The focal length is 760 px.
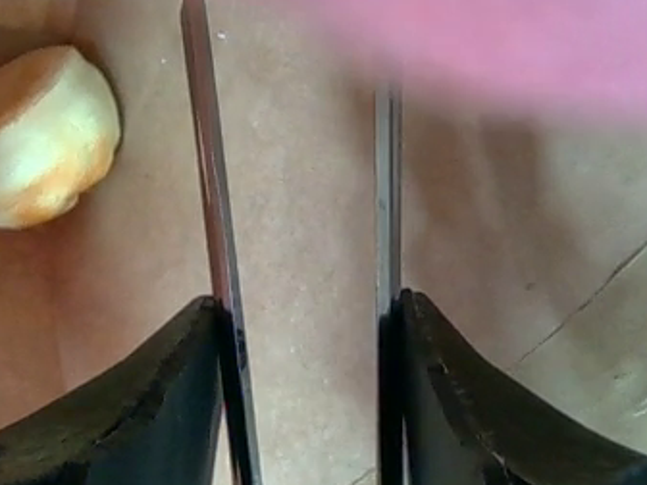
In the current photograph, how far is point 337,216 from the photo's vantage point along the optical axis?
0.648 feet

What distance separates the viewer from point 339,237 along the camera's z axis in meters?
0.199

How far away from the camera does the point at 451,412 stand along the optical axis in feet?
0.288

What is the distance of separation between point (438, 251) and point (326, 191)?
1.28 inches

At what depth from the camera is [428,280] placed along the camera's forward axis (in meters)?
0.199

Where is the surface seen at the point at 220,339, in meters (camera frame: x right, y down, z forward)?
(-0.017, 0.016, 0.129)

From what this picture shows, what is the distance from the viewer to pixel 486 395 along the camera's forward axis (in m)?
0.092

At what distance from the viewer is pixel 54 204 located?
0.799 ft

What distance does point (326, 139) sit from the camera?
0.636 feet

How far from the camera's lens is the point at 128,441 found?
0.080 metres

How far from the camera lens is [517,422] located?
0.275ft

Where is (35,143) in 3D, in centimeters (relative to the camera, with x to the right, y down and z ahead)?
(-8.6, -3.0, 22.8)

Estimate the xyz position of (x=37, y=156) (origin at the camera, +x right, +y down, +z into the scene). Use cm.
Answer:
(-8.6, -2.6, 23.0)
